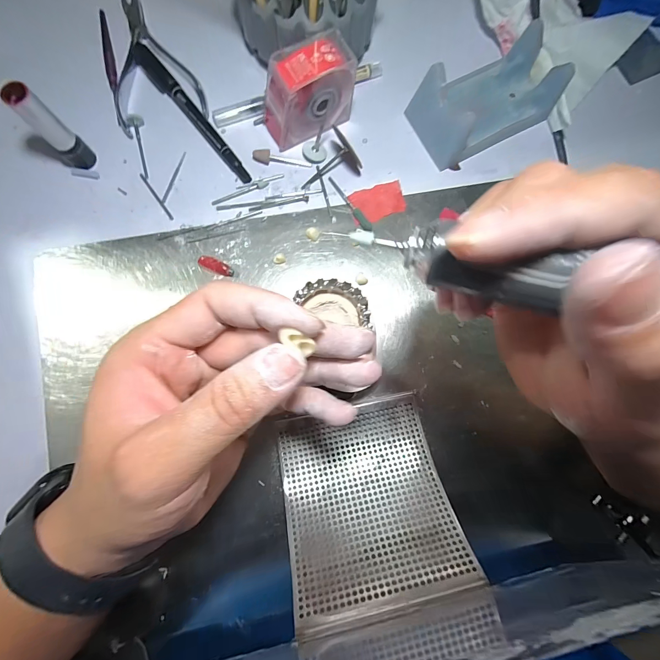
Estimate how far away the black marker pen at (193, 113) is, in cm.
25.1
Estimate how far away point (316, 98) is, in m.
0.218
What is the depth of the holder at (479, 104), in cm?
24.7
